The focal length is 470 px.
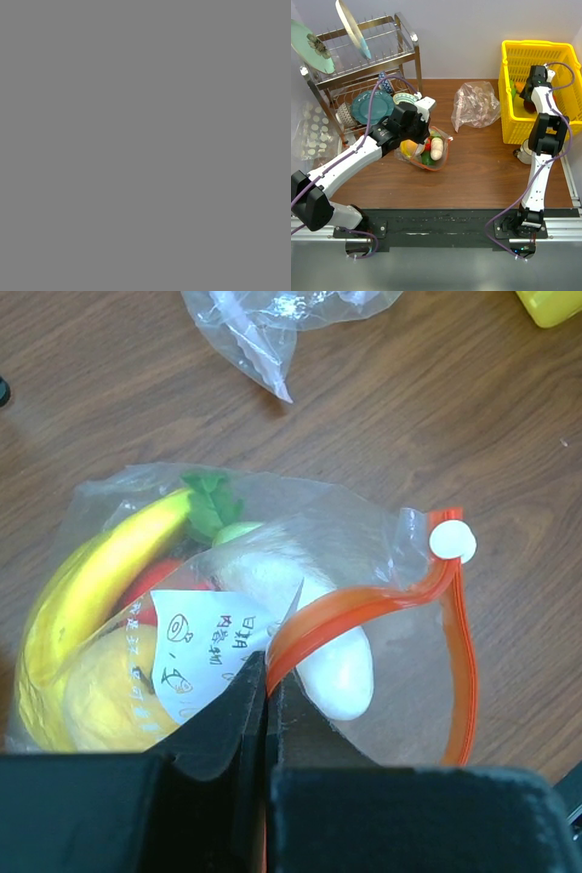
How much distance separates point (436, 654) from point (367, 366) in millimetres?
224

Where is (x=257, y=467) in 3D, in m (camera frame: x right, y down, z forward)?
(-0.024, -0.082, 0.342)

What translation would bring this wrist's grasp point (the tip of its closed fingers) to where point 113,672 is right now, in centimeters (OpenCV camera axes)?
(-7.6, 1.6, 6.9)

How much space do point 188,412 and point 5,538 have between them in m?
0.15

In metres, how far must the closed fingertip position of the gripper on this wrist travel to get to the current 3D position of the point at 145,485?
0.22

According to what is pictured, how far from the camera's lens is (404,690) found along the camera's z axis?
1.123 feet

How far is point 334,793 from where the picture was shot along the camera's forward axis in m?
0.03

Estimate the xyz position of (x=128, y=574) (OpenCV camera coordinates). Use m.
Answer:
(-0.090, -0.004, 0.262)

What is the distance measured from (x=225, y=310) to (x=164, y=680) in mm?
257

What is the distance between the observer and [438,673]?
347 mm

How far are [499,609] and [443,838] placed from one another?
1.181 ft

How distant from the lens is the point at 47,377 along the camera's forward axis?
0.33 m

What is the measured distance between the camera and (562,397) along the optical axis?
0.38 metres

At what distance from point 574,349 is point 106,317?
1.216ft

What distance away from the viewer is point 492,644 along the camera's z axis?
35.5 cm

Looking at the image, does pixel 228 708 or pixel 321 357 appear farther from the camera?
pixel 321 357

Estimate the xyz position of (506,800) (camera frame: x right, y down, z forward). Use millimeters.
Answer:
(15, 15, 32)

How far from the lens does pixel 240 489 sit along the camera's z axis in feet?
1.09

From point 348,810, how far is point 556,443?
0.42 meters

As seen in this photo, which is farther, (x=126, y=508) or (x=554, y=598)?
(x=554, y=598)

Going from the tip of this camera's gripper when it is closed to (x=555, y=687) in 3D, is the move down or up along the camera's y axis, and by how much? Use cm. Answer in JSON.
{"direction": "down", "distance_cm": 5.5}

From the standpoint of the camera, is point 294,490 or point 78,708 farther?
point 294,490

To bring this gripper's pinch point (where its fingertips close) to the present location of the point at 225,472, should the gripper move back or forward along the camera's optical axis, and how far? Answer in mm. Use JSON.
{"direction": "forward", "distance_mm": 189}

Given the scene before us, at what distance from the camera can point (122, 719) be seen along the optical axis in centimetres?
21.0

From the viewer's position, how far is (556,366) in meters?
0.38

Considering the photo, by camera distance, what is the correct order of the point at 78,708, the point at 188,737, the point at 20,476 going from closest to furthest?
the point at 188,737, the point at 78,708, the point at 20,476

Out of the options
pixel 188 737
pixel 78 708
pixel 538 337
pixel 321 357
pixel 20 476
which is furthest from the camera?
pixel 538 337
